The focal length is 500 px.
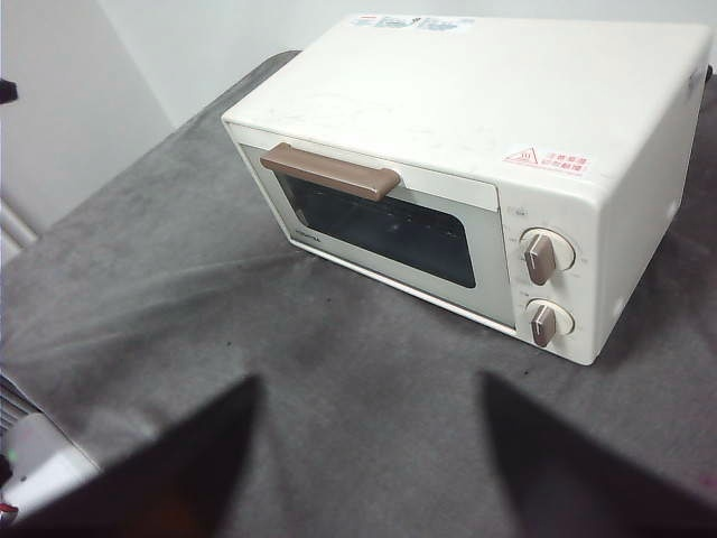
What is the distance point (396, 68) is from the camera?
453mm

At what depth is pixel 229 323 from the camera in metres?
0.579

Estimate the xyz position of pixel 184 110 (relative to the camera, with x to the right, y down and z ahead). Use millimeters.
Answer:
(-512, -439, 1419)

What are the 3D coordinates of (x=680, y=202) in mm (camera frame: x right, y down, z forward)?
(322, -67, 523)

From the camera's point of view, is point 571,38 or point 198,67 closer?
point 571,38

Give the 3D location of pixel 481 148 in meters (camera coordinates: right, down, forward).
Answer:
(0.076, -0.080, 0.340)

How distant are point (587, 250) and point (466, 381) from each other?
0.611 feet

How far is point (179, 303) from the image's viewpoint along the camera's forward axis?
624mm

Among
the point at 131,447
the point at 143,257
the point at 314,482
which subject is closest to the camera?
the point at 314,482

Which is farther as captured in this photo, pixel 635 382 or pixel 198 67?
pixel 198 67

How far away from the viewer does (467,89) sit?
0.396m

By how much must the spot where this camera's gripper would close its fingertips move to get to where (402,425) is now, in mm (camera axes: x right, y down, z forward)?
(30, 108, 317)

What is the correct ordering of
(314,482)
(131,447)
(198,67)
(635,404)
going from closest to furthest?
(635,404), (314,482), (131,447), (198,67)

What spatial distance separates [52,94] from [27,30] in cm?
15.3

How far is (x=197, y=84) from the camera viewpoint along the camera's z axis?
4.218 ft

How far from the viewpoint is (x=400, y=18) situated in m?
0.523

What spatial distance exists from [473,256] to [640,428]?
0.182 metres

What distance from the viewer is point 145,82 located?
1.419 meters

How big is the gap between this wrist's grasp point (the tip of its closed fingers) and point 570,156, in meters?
0.243

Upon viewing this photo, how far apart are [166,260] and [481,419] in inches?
18.72

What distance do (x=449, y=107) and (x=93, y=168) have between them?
52.04 inches

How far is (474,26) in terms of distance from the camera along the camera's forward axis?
46.4cm

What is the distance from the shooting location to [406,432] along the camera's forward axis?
43.5cm

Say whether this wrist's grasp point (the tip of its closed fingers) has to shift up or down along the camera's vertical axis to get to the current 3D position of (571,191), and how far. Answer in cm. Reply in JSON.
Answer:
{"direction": "up", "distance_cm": 7.3}

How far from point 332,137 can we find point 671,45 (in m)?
0.254

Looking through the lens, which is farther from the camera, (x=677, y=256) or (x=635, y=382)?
(x=677, y=256)

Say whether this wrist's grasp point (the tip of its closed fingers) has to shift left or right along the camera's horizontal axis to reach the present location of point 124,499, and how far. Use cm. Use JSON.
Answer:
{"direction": "left", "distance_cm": 3.5}
